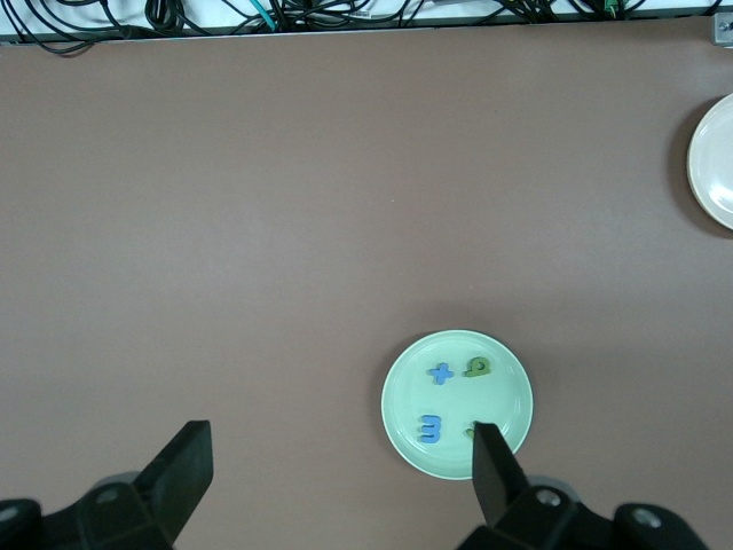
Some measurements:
**Question:** How far is the surface at x=278, y=162 to the surface at x=696, y=423?
**Answer:** Approximately 68.6 cm.

**Question:** In this picture, how far from the camera is the surface at x=647, y=445?
**Answer:** The depth is 61.2 cm.

**Question:** How far does the camera sit from the surface at x=646, y=456?
**Answer:** Roughly 61.2 cm.

**Question:** How far back from the lens is the surface at x=696, y=423?
**Answer:** Roughly 61.1 cm.

**Question:** Tell me if the surface at x=495, y=183 is nearer to the camera than 30 cm. True or false?
**Answer:** false

**Question:** How far from the camera would you say the surface at x=523, y=369 is?
**Answer:** Somewhere near 58.4 cm.

